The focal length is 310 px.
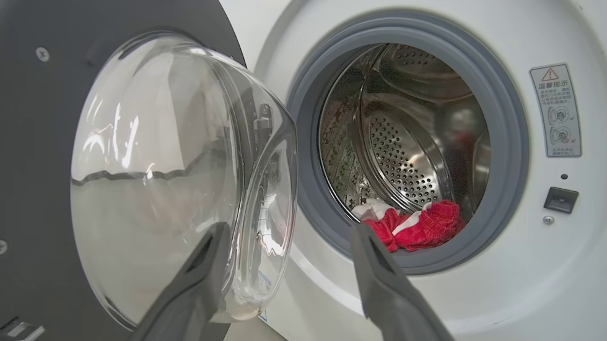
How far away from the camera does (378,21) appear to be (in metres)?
0.356

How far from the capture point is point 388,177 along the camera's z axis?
30.26 inches

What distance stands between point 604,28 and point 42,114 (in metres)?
0.380

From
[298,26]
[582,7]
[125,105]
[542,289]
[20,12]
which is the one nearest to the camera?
[20,12]

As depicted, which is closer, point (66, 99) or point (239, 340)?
point (66, 99)

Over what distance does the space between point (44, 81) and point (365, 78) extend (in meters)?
0.623

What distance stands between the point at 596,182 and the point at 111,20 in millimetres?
401

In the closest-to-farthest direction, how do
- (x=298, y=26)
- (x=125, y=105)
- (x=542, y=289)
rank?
(x=125, y=105)
(x=542, y=289)
(x=298, y=26)

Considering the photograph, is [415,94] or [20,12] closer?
[20,12]

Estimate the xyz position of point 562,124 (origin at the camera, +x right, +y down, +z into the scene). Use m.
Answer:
(0.227, -0.041, 0.277)

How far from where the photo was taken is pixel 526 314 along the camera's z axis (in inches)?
12.38

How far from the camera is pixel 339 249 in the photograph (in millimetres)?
488

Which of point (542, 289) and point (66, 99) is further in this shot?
point (542, 289)

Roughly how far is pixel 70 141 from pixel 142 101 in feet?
0.184

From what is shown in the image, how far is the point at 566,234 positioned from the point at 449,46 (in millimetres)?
212

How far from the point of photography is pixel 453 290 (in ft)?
1.247

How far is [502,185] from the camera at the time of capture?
0.316 meters

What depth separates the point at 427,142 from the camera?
71.1 centimetres

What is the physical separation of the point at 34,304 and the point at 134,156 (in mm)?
103

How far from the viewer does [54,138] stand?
0.156 metres

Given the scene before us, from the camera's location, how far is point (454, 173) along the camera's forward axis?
68.6 centimetres

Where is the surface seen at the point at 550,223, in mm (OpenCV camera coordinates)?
(236, 51, 299)

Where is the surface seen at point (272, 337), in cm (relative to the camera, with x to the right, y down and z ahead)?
(-7.0, 38.0, 66.4)
